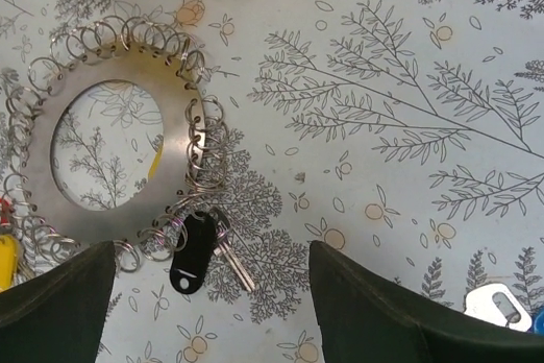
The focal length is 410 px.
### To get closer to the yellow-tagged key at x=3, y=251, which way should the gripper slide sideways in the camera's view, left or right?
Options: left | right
left

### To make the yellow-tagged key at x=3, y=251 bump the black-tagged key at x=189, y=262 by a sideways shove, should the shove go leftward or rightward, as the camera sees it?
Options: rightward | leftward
rightward

